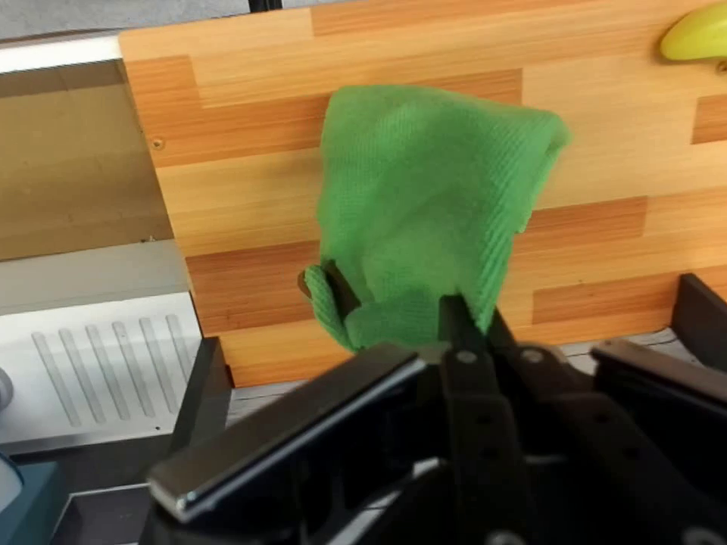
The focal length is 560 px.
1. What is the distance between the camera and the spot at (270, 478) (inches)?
3.6 inches
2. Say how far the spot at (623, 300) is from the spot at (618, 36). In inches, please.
7.1 inches
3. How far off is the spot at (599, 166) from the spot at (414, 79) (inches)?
5.2 inches
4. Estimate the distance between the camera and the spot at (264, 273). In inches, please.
14.7 inches
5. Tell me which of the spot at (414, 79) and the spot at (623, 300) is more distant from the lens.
the spot at (623, 300)
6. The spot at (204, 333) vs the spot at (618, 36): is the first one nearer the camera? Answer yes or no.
no
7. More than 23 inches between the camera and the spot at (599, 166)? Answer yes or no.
no
